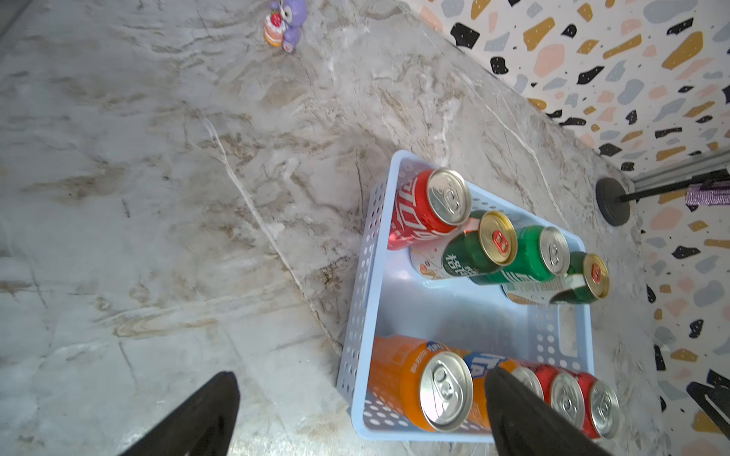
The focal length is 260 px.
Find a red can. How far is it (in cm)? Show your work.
Pixel: (432, 206)
Endpoints: (416, 175), (434, 238)
Apparent size = √((434 − 416)² + (238 − 175)²) = 66 px
Real size ≈ 5.9 cm
Distance = focal length × real size ÷ apparent size = 260 × 5.9 ÷ 66 = 23.2 cm
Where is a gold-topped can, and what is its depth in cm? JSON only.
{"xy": [584, 285], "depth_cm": 30.8}
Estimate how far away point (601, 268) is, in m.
0.328
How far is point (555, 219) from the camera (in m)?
0.510
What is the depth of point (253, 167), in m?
0.286
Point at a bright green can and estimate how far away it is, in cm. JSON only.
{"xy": [541, 262], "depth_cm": 28.3}
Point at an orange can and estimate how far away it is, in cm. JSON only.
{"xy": [419, 380], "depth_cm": 19.7}
